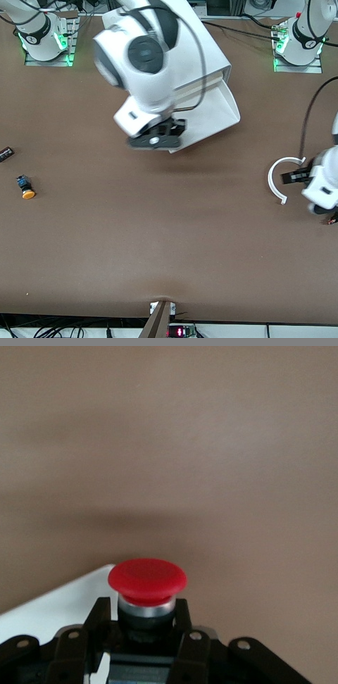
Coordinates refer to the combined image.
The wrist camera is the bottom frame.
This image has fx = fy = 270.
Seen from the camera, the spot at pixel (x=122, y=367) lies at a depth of 0.40 meters.
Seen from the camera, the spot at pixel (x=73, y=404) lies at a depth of 0.40 meters.
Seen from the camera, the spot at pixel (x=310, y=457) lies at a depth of 0.41 meters.
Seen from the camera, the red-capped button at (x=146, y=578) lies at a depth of 0.15 meters.
